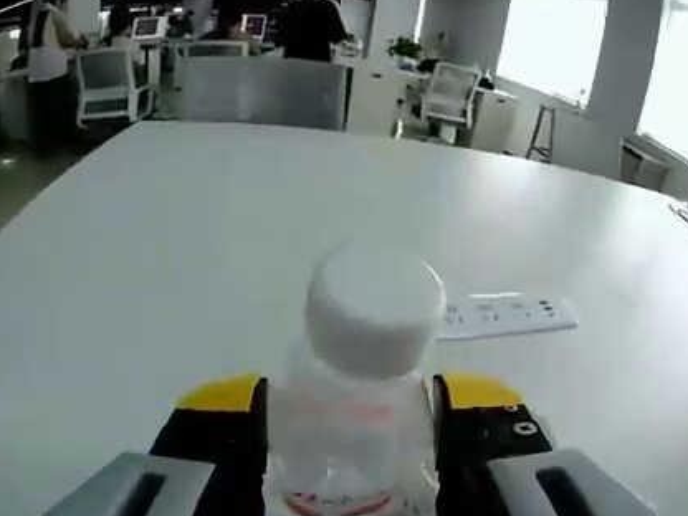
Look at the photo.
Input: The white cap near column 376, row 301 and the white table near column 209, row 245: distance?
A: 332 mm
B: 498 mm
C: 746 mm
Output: A
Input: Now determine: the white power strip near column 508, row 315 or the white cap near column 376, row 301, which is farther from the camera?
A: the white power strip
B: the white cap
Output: A
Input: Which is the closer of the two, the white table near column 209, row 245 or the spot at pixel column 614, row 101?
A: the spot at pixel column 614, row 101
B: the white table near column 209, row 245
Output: B
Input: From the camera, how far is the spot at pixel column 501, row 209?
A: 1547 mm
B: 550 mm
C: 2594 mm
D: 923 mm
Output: B
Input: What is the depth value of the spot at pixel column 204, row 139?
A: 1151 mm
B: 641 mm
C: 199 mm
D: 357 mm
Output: B
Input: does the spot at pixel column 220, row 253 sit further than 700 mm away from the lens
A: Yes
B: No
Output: B
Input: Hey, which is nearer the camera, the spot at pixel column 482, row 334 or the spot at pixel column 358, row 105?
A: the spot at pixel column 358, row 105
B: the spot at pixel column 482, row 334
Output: B
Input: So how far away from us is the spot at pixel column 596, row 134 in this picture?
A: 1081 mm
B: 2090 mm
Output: A
